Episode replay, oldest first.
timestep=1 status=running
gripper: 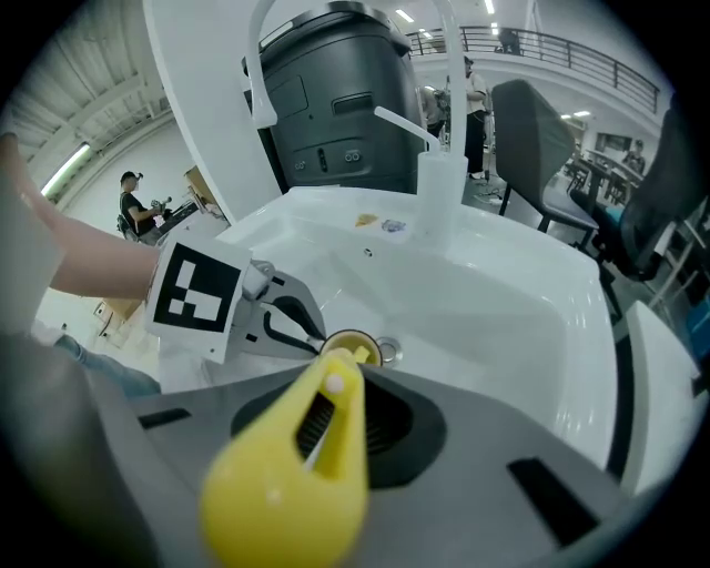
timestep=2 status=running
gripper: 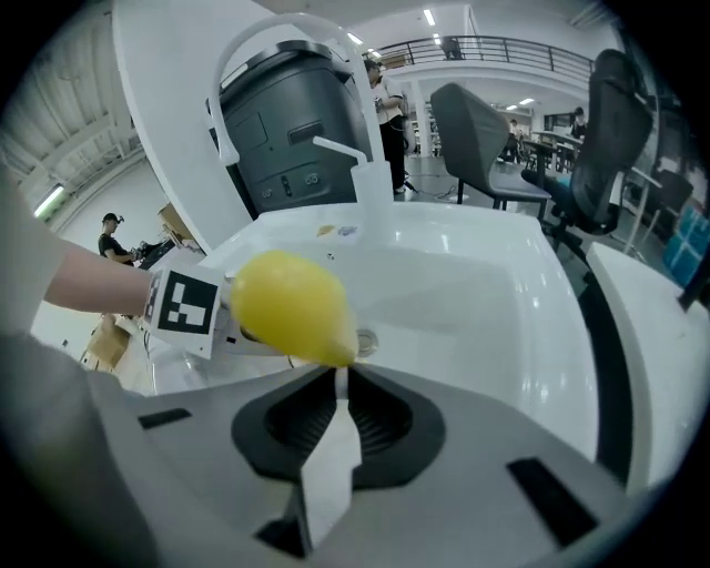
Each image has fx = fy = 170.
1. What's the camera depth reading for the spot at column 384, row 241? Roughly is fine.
Its depth is about 0.25 m.
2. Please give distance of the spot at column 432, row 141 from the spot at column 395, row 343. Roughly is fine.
About 4.87 m.
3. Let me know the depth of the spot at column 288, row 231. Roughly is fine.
About 0.40 m from the camera.
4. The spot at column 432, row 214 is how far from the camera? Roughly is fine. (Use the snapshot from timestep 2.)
Depth: 0.25 m.
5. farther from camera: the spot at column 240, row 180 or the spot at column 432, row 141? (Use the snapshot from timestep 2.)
The spot at column 432, row 141, I'd say.
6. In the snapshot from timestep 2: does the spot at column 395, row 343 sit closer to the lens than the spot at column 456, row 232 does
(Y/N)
N
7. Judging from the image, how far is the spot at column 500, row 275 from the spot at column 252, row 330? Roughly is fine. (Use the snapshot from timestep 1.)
Roughly 0.28 m in a straight line.
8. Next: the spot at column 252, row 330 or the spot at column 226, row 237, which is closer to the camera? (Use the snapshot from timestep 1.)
The closer one is the spot at column 252, row 330.
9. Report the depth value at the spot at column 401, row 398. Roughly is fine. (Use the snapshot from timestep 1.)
The camera is 0.06 m from the spot at column 401, row 398.
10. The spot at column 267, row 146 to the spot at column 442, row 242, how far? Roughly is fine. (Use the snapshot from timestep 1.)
Looks like 0.81 m.
